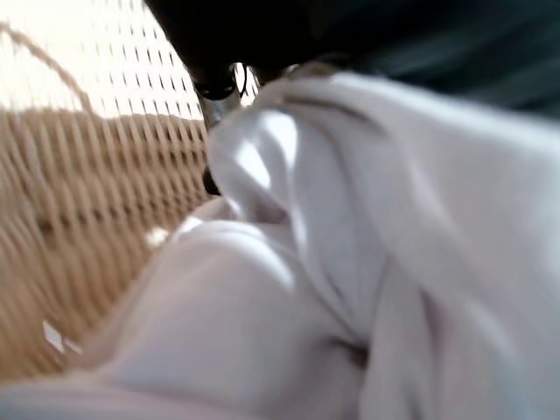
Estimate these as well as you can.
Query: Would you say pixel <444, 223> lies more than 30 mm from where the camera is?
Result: Yes.
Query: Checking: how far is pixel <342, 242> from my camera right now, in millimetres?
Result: 70
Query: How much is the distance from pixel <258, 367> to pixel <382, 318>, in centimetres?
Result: 3.6
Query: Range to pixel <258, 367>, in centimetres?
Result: 7.4
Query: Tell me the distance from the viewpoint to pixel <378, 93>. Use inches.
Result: 2.5
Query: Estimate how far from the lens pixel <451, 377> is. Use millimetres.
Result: 60
